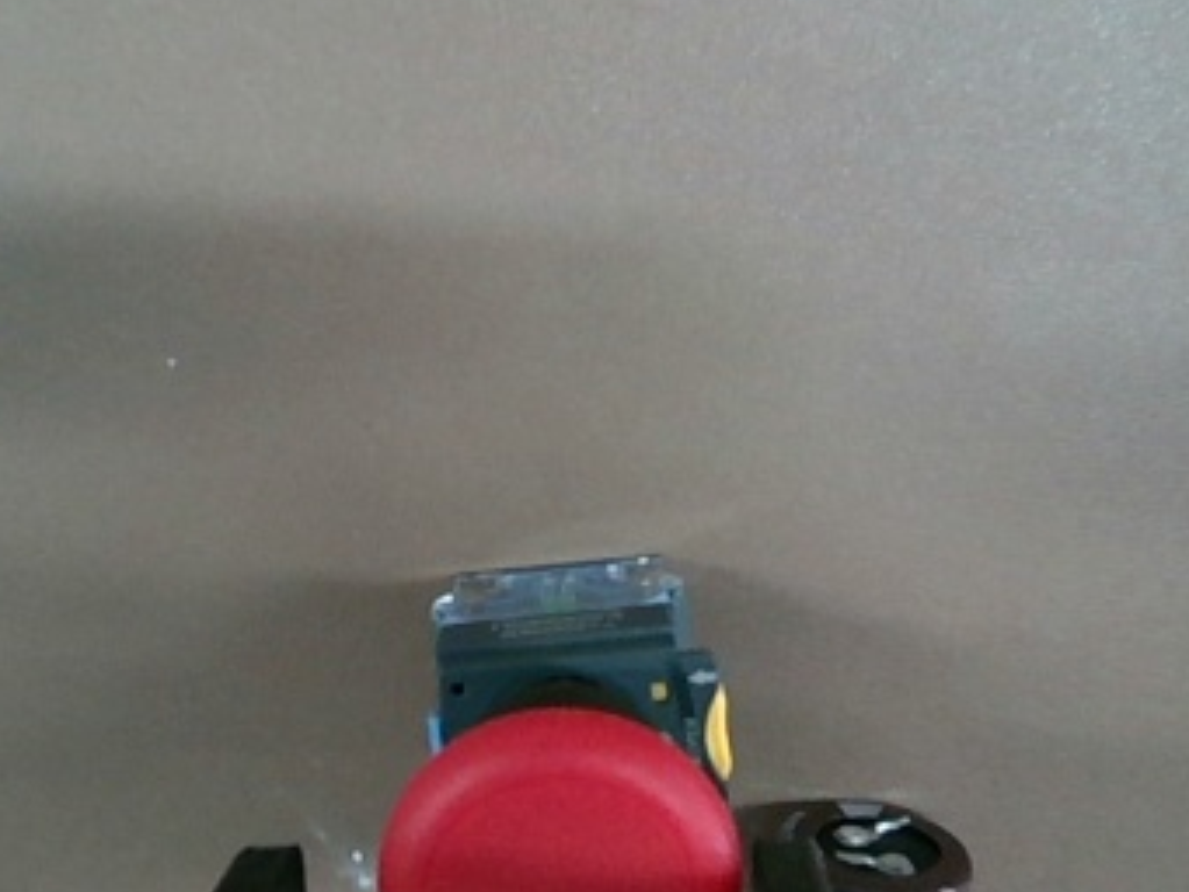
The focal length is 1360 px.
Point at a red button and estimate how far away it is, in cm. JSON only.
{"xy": [559, 858], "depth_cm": 13.4}
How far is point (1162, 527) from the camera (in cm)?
21.3
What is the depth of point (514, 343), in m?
0.205
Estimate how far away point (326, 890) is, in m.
0.220
